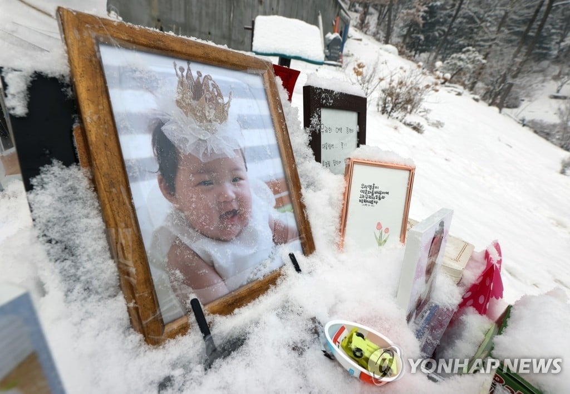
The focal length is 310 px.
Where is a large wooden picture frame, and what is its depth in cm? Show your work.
Pixel: (131, 159)
Opposite edges: (126, 24), (226, 311)
Span in the image = √((226 − 126)² + (311 − 24)²) = 304 px
Physical span ≈ 34.7 cm
Depth = focal length × physical span ÷ span in the image = 310 × 34.7 ÷ 304 = 35.4 cm
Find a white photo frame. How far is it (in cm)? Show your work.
Pixel: (422, 261)
Opposite edges: (406, 320), (441, 209)
Span in the image = √((441 − 406)² + (320 − 209)²) = 116 px
Physical span ≈ 16.0 cm
Depth = focal length × physical span ÷ span in the image = 310 × 16.0 ÷ 116 = 42.8 cm
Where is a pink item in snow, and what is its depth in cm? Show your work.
Pixel: (486, 282)
Opposite edges: (475, 309), (500, 246)
Span in the image = √((500 − 475)² + (309 − 246)²) = 68 px
Physical span ≈ 11.9 cm
Depth = focal length × physical span ÷ span in the image = 310 × 11.9 ÷ 68 = 54.2 cm
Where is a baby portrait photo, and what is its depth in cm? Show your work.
Pixel: (199, 174)
Opposite edges: (161, 54), (236, 287)
Span in the image = √((236 − 161)² + (287 − 54)²) = 245 px
Physical span ≈ 31.5 cm
Depth = focal length × physical span ÷ span in the image = 310 × 31.5 ÷ 245 = 39.9 cm
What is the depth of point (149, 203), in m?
0.352
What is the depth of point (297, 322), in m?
0.420
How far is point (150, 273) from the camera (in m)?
0.338
